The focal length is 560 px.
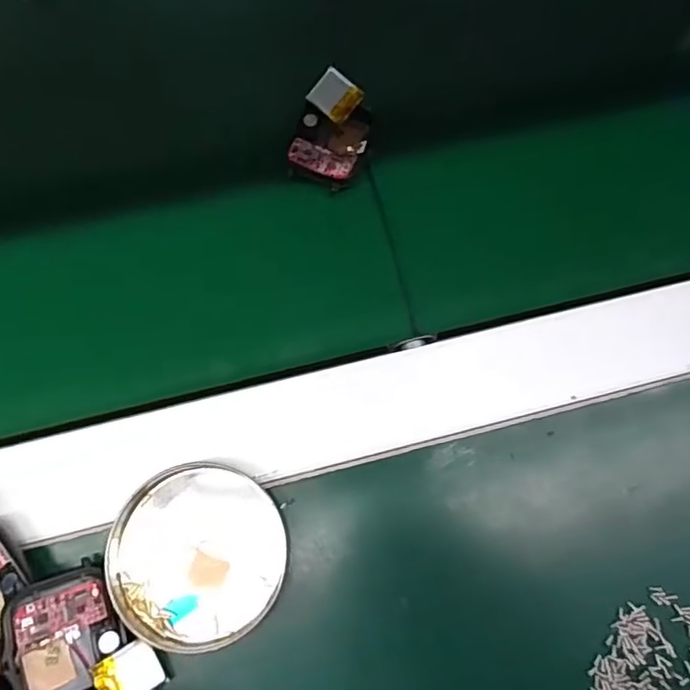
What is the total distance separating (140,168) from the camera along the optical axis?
1.921 feet

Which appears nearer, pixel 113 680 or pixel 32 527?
pixel 113 680

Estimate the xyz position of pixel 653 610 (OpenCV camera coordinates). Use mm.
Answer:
(120, 103, 217)

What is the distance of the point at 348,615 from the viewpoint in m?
0.228

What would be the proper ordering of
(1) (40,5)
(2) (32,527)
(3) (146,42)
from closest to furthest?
1. (2) (32,527)
2. (1) (40,5)
3. (3) (146,42)

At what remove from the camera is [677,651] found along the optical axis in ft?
0.702

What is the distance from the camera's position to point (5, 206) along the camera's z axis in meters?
0.523

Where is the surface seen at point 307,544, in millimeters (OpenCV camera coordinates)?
(-15, 79, 221)

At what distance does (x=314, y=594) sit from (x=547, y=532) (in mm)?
98

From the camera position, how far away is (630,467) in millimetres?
232

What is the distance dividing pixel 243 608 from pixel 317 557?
0.034 m

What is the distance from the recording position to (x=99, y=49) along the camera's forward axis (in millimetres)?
531

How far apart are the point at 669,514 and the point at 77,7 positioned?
602 mm

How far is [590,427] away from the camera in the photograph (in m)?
0.235

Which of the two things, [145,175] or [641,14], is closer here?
[145,175]

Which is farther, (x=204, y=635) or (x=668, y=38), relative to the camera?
(x=668, y=38)

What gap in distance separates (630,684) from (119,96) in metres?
0.607

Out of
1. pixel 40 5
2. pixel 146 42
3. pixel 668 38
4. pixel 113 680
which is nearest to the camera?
pixel 113 680

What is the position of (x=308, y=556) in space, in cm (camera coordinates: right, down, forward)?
(-1.4, 8.3, 22.0)

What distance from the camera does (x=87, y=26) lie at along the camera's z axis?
20.39 inches

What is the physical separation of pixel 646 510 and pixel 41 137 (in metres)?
0.572

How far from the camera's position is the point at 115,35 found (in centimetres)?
53.5

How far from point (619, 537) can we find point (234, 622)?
0.514ft
